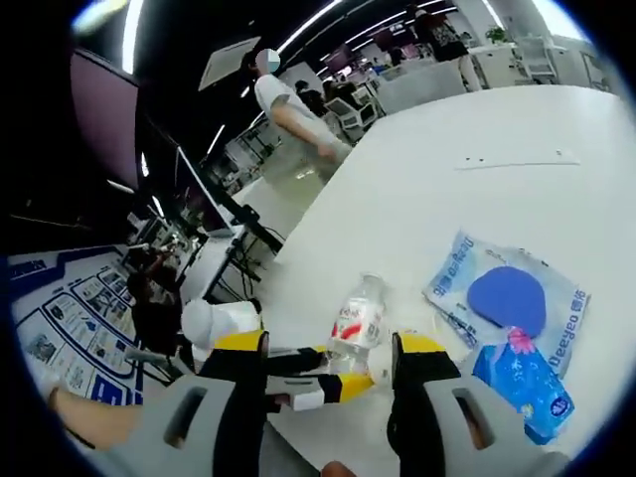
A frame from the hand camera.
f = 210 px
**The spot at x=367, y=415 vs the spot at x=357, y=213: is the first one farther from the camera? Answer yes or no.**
No.

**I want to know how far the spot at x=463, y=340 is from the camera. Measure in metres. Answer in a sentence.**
Its depth is about 0.183 meters.

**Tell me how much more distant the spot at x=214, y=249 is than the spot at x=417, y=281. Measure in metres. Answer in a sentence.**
Depth difference is 0.235 meters.

